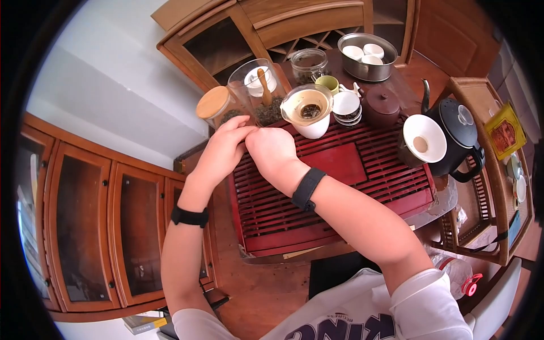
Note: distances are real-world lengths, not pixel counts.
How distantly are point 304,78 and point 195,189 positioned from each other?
0.402 metres

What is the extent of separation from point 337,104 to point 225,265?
48.52 inches

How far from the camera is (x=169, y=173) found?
34.10 inches

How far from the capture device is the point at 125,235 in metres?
0.897

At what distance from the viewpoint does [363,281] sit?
31.7 cm

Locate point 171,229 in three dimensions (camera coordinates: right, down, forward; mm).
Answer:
(-172, 73, 231)

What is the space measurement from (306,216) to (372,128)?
219 millimetres

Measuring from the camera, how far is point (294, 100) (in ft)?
0.911

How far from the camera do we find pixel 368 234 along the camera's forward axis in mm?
183

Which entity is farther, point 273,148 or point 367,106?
point 367,106

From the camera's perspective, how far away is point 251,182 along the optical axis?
14.76 inches

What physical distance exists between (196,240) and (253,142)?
0.188m

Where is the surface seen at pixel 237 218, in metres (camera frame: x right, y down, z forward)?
(-0.091, 0.076, 0.362)

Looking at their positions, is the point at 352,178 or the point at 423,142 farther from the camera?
the point at 352,178

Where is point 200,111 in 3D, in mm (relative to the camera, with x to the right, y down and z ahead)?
(-201, -181, 379)

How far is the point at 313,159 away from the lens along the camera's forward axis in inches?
13.39

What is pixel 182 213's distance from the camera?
23.5 cm

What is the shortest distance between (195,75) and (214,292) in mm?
1463

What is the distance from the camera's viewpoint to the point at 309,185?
0.226 meters

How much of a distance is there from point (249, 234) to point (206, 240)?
0.933 m
